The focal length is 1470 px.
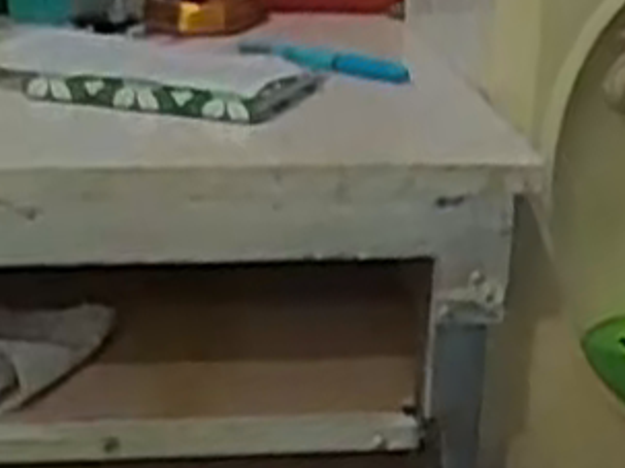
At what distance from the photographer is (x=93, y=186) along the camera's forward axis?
0.757 m

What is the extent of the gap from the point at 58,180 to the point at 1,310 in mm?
221

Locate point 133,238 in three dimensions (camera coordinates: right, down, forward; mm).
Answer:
(-94, 2, 776)

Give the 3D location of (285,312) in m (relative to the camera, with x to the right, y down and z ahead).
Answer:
(-0.018, 0.054, 1.011)

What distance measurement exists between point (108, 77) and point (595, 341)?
0.378 m

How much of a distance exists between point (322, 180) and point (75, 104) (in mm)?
180

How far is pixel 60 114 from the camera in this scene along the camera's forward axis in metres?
0.888

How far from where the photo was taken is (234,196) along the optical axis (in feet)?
2.548

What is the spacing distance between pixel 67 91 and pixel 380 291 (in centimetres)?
23.9

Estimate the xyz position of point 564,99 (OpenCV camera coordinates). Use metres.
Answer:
(0.167, -0.089, 0.972)

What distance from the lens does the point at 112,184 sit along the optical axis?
759mm

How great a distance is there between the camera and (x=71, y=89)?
88.8cm

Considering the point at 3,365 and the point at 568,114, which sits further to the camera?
the point at 568,114

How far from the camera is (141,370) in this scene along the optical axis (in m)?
0.886

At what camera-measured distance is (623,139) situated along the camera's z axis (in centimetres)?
102.0

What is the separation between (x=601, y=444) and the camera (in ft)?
3.321

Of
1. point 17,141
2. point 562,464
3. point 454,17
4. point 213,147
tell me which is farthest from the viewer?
point 454,17

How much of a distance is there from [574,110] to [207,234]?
321 mm

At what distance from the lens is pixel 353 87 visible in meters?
0.955

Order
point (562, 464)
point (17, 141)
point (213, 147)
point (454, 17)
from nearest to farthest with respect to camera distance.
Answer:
1. point (213, 147)
2. point (17, 141)
3. point (562, 464)
4. point (454, 17)

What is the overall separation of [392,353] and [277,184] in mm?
190

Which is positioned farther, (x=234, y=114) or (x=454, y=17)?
(x=454, y=17)

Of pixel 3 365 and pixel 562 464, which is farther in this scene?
pixel 562 464
